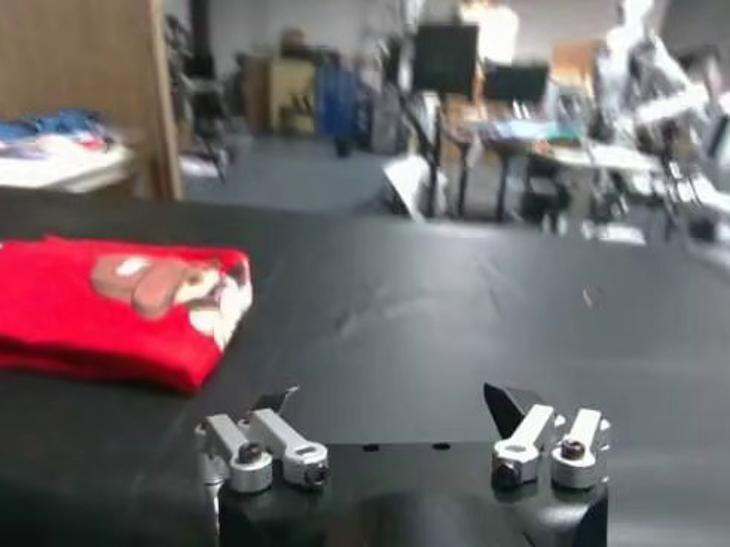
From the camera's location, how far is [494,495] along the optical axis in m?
0.140

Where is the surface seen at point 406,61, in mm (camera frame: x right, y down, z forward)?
(258, -1309, 3034)

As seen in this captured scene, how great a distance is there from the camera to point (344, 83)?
23.865ft

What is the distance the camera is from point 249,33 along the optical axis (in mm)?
6870

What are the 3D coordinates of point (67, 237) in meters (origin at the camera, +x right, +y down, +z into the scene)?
(-0.373, -0.046, 0.615)

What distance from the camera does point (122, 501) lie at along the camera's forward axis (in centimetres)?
25.8

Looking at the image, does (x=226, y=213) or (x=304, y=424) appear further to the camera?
(x=226, y=213)

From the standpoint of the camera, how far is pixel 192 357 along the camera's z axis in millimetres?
347

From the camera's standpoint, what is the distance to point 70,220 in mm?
670

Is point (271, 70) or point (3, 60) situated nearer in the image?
point (3, 60)

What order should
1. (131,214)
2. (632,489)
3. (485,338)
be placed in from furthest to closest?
(131,214)
(485,338)
(632,489)

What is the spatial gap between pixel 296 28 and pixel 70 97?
613.8 centimetres

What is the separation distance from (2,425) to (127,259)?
6.70 inches

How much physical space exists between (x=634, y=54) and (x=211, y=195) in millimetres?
3116

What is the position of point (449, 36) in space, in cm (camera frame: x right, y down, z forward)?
(37.6, -104.8, 216.7)

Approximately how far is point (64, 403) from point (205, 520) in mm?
147

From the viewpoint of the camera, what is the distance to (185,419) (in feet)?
1.055

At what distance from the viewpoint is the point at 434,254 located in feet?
2.088

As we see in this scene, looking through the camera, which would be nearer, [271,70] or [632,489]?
[632,489]

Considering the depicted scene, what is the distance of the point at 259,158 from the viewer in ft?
18.581

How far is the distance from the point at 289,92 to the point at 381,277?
285.89 inches

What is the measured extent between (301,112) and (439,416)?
7509 mm

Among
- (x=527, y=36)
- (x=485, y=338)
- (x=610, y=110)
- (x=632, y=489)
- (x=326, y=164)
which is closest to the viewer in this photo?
(x=632, y=489)
